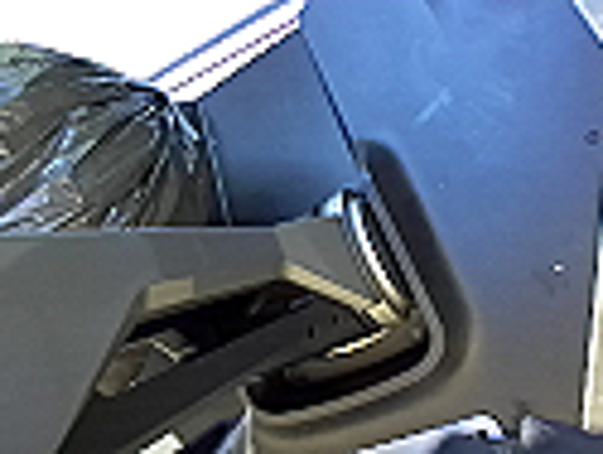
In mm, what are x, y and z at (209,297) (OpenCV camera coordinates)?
(-44, 34, 215)

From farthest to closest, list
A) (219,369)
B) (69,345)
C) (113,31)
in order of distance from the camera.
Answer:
1. (113,31)
2. (219,369)
3. (69,345)

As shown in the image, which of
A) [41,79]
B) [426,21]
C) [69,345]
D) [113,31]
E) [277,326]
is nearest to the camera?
[69,345]

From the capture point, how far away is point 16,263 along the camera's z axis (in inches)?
5.44

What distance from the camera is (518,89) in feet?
1.262

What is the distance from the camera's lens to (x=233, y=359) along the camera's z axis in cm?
21.5

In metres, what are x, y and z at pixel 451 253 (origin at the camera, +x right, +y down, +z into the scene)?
(0.134, 0.024, 0.382)

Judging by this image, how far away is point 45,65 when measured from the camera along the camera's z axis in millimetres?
354

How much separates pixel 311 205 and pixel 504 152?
205 mm

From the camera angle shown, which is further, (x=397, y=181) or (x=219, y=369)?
(x=397, y=181)

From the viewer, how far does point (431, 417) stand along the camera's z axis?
1.207 feet

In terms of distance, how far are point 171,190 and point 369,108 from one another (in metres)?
0.212

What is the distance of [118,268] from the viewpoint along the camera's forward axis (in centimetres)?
16.7

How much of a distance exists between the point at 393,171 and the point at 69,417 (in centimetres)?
34.5

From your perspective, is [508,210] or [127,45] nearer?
[508,210]

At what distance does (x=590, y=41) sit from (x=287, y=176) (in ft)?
1.064

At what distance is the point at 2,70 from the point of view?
34.7 cm

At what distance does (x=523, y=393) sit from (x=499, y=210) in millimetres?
154

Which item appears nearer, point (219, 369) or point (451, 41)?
point (219, 369)

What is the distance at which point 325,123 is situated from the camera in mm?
498

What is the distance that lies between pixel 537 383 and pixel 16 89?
18.23 inches

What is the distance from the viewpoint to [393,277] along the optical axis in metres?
0.361

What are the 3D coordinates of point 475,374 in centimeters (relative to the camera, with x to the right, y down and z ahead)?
(14.7, 12.5, 35.8)
